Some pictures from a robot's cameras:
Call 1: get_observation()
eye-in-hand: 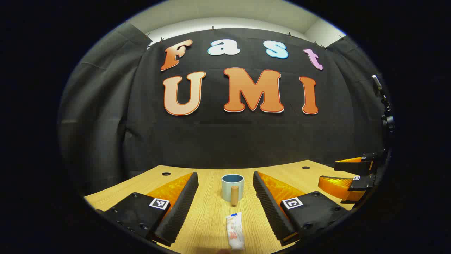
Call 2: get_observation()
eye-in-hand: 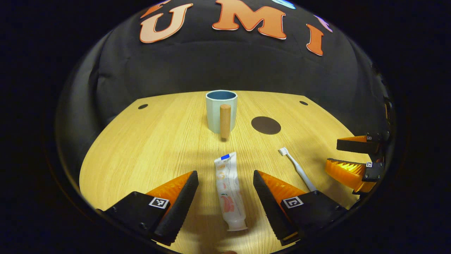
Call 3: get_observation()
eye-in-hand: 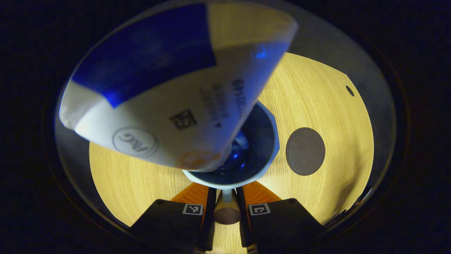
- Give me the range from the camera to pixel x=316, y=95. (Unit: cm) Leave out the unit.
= 21.2
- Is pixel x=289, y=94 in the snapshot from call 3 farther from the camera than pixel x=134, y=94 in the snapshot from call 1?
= No.
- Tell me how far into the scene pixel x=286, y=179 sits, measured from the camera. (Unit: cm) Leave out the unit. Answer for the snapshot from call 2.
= 18.3
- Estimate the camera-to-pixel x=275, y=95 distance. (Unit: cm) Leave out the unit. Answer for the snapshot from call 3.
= 21.6
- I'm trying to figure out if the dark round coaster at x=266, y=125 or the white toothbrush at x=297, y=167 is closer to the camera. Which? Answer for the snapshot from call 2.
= white toothbrush
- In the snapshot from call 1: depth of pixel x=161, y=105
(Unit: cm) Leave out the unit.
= 65.8
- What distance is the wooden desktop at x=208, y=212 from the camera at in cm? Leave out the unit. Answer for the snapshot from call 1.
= 26.6
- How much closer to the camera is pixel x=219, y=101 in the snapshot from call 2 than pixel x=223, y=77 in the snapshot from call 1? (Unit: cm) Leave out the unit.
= 40.4
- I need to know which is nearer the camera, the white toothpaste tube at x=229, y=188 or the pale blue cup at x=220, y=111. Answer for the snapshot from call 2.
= white toothpaste tube
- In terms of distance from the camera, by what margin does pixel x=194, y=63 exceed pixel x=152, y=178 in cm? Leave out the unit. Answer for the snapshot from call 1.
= 17.8
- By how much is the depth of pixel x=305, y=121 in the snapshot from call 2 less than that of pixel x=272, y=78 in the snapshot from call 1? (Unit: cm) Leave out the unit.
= 26.1
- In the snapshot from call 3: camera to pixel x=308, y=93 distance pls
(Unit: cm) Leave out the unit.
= 21.4
